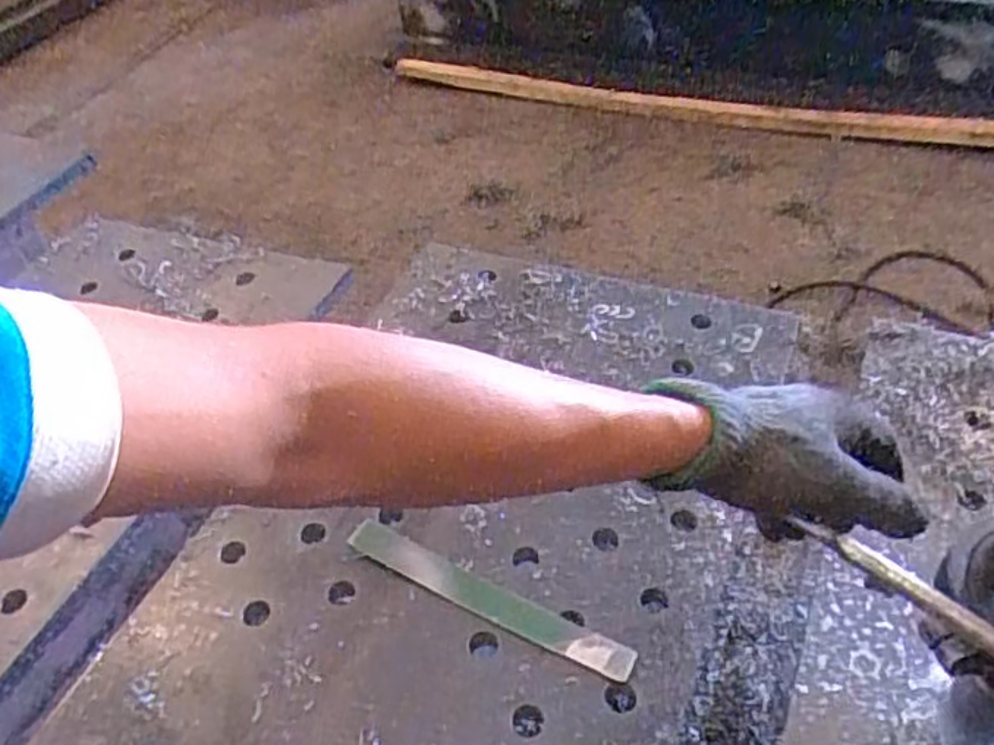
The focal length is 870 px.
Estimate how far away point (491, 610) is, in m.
0.756
